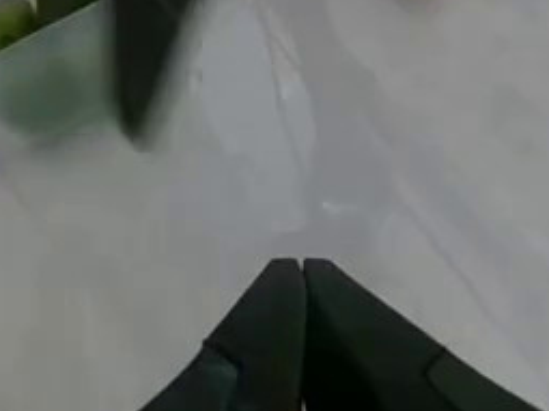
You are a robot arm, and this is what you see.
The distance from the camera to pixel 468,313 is 26.9 centimetres.
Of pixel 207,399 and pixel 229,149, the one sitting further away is pixel 229,149.
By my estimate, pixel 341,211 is 31.8 centimetres from the camera.
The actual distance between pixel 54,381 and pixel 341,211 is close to 14.9 centimetres.
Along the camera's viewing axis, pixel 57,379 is 31.1 centimetres out.
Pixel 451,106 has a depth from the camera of 33.6 centimetres.
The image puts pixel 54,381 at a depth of 31.0 centimetres.
